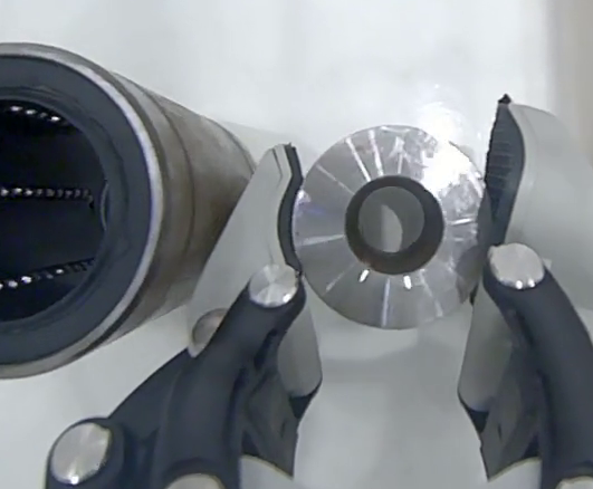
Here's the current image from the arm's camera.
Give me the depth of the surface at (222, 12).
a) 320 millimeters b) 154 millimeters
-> b
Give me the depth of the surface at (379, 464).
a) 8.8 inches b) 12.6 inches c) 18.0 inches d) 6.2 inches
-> d
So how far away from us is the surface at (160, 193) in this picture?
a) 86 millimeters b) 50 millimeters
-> a
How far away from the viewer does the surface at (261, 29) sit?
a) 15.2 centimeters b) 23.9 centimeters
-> a
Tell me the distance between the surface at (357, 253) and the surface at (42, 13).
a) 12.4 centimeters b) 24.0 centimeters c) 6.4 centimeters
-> a
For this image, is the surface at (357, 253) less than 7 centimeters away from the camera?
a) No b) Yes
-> a
